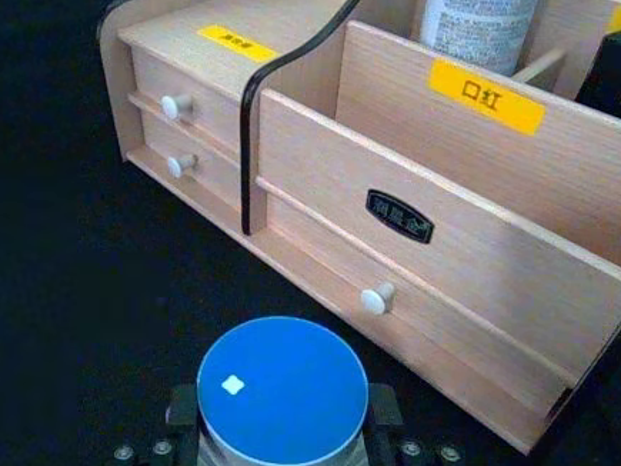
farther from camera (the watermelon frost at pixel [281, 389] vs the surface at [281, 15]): The surface at [281, 15].
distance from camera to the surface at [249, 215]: 286 millimetres.
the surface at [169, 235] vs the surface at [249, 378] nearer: The surface at [249, 378].
